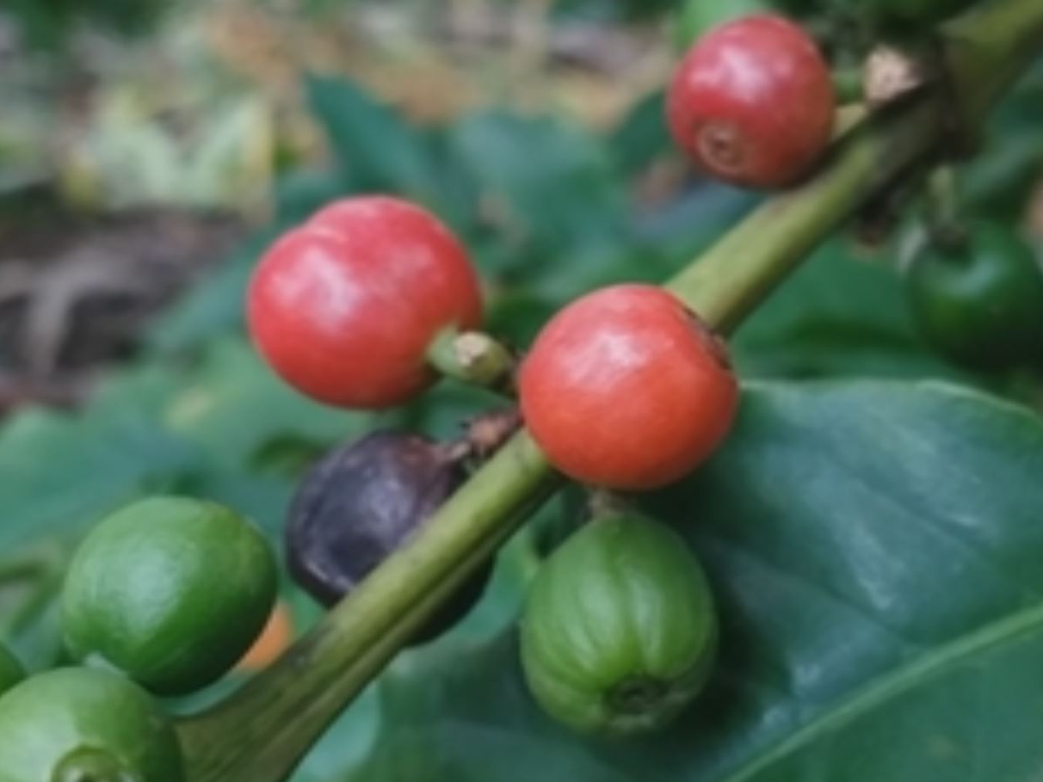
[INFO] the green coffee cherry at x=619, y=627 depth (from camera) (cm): 18
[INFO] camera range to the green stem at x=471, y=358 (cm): 19
